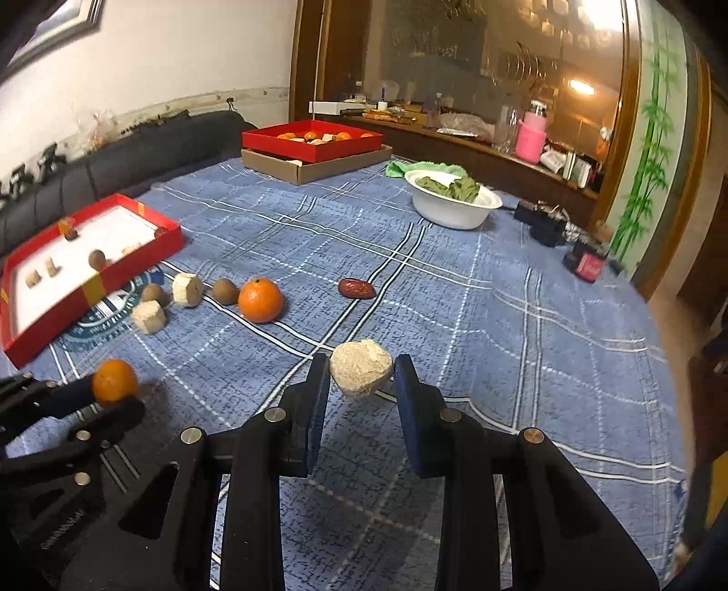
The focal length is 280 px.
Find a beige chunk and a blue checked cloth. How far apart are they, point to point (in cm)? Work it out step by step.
Beige chunk: at (362, 366), depth ≈ 11.6 cm
Blue checked cloth: at (519, 343), depth ≈ 21.5 cm
Offset in the image plane ≈ 13.9 cm
Depth offset = 21.5 − 11.6 = 9.9 cm
Straight-line distance = √(offset in the image plane² + depth offset²) = √(13.9² + 9.9²) = 17.1 cm
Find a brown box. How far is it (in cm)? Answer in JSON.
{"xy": [294, 173], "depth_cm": 45.2}
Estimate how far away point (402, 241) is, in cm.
33.1
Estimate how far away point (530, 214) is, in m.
0.41
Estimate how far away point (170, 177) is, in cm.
97.5
